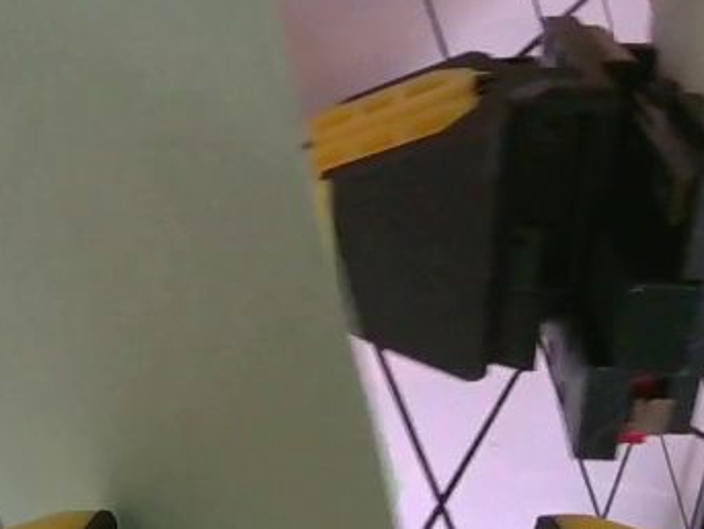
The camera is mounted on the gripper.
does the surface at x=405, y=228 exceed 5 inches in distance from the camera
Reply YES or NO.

YES

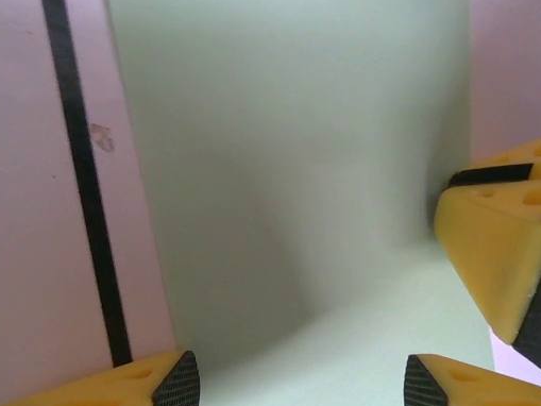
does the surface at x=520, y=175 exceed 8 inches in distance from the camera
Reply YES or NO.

NO

